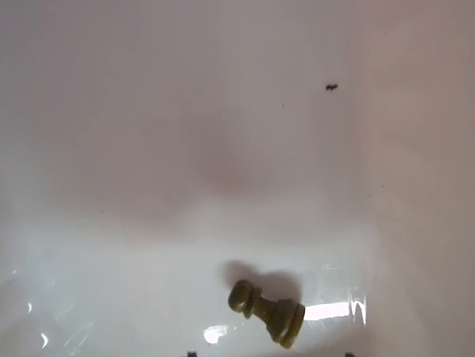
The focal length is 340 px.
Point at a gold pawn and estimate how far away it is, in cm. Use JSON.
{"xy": [284, 313], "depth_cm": 12.4}
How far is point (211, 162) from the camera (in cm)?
11.7
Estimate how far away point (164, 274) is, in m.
0.131
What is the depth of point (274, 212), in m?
0.122
